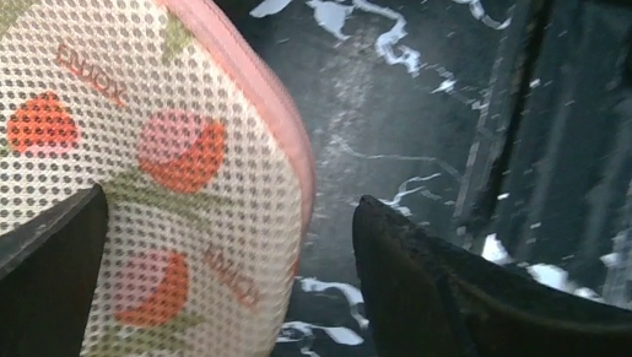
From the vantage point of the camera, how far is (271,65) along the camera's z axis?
0.23 meters

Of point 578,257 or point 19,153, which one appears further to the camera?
point 578,257

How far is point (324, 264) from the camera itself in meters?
0.24

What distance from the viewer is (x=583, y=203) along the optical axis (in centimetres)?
26.2

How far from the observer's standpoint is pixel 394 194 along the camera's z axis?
242mm

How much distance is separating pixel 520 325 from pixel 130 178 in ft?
0.35

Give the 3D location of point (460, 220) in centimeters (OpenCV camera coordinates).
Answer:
(6.3, 1.8, 25.0)

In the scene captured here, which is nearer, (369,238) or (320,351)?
(369,238)

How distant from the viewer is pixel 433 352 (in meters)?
0.09

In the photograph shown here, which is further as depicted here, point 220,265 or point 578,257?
point 578,257

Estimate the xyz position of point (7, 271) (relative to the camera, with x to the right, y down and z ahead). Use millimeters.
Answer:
(-51, 16, 82)

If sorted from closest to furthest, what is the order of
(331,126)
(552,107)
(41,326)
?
(41,326)
(331,126)
(552,107)

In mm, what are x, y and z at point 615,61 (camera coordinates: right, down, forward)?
(136, -54, 263)

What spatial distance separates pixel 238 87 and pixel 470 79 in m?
0.15

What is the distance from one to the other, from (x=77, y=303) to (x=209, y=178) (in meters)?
0.04

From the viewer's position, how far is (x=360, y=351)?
0.789 ft

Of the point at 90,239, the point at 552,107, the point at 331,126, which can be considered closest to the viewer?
the point at 90,239

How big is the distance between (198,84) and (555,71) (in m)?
0.19

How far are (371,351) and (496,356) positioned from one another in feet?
0.58

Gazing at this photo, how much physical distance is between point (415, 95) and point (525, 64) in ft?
0.18

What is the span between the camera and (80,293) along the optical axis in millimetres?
121

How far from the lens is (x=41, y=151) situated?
138 millimetres

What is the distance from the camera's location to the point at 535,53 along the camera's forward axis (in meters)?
0.26
